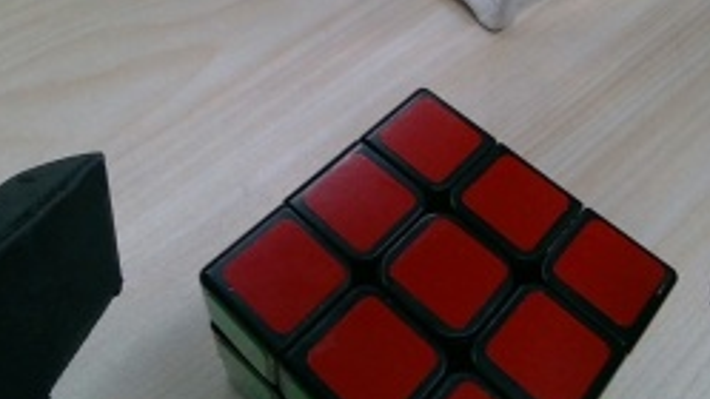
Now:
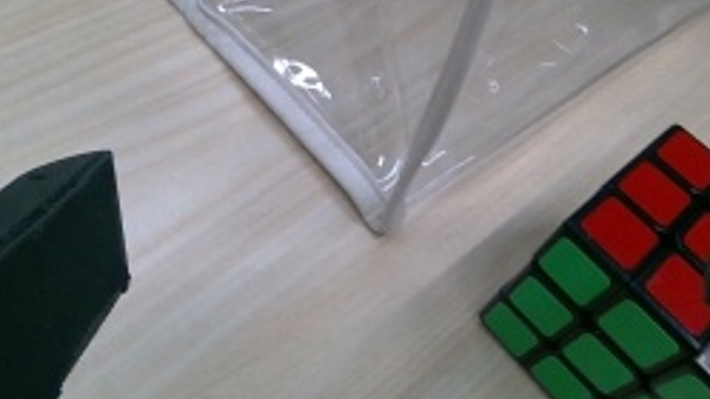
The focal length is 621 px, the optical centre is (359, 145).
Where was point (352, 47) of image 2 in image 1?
out of view
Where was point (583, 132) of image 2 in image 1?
out of view
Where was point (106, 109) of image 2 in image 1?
out of view
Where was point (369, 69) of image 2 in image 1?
out of view
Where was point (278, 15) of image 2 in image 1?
out of view
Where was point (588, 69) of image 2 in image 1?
out of view
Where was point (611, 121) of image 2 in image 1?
out of view
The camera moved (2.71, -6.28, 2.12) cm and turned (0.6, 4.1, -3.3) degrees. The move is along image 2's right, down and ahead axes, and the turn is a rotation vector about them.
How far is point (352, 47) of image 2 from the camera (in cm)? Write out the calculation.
In image 1: out of view, so can't triangulate
Depth by eye ≈ 24.2 cm
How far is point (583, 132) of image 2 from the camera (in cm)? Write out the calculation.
In image 1: out of view, so can't triangulate
Depth by eye ≈ 23.9 cm
